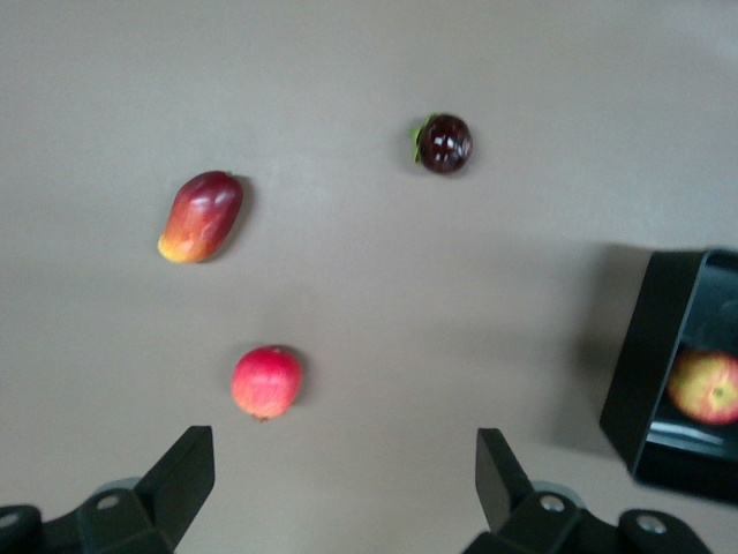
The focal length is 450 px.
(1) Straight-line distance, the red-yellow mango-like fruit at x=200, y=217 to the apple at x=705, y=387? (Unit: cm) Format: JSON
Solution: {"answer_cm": 55}
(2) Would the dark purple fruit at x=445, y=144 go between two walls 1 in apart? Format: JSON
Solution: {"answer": false}
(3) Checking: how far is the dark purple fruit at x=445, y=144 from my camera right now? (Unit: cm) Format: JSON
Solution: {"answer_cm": 45}
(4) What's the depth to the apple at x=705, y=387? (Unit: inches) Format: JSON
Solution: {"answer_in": 18}
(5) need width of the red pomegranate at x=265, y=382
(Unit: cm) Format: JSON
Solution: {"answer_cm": 8}
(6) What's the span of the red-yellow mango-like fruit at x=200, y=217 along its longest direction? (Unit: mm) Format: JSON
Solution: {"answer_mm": 110}
